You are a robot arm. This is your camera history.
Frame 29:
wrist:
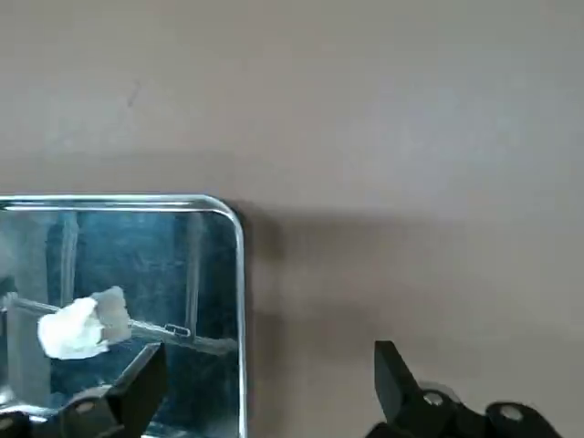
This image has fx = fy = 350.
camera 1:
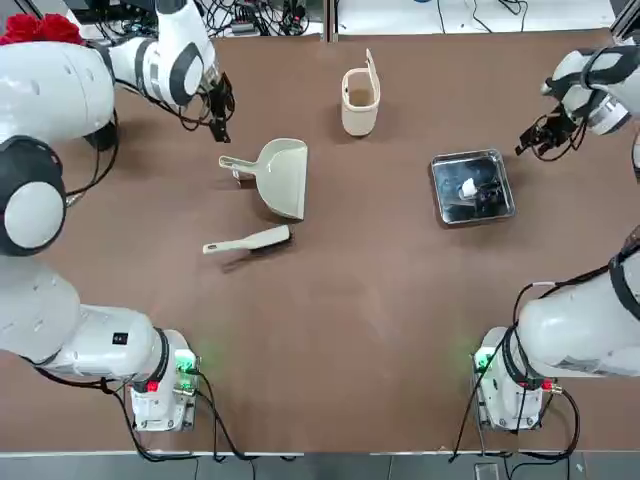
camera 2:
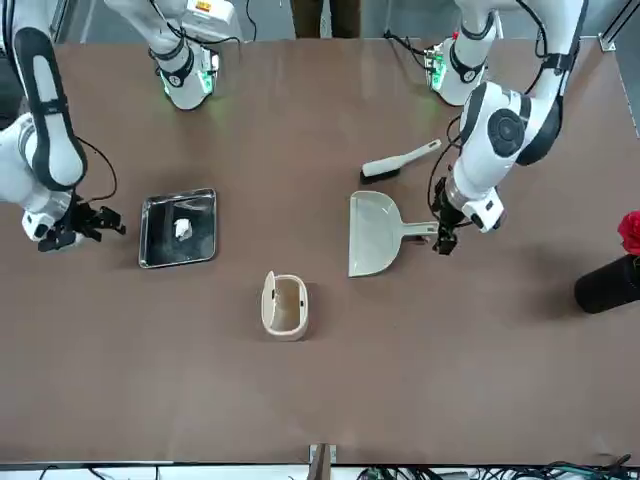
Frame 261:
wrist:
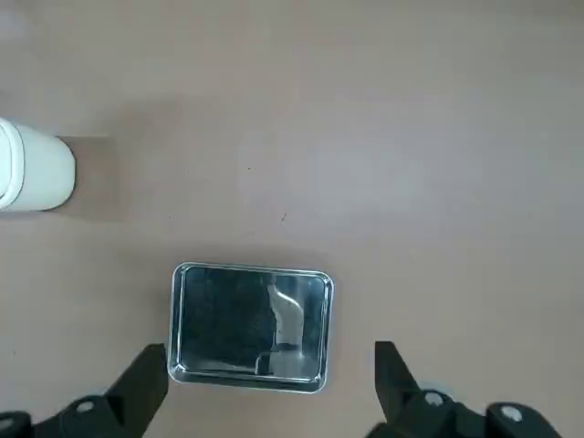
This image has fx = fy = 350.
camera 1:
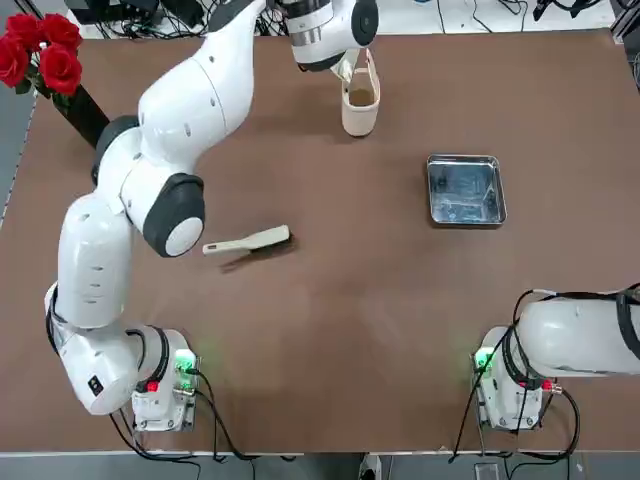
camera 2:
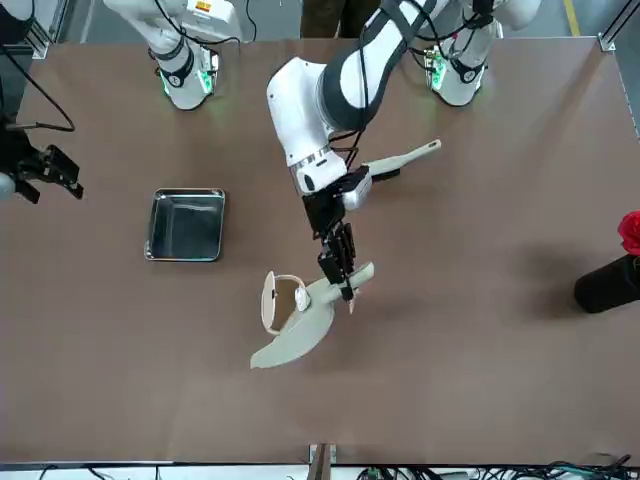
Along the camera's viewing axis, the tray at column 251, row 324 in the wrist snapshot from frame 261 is 58.6 cm out.
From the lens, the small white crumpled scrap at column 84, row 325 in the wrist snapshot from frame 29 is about 25.9 cm away.
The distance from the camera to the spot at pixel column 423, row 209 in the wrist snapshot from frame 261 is 58.1 cm.
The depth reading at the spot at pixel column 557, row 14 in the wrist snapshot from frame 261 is 56.5 cm.
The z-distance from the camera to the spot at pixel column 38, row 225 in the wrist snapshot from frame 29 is 27.5 cm.
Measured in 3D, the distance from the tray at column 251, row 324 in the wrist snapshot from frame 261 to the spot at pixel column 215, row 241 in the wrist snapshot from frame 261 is 15.0 cm.
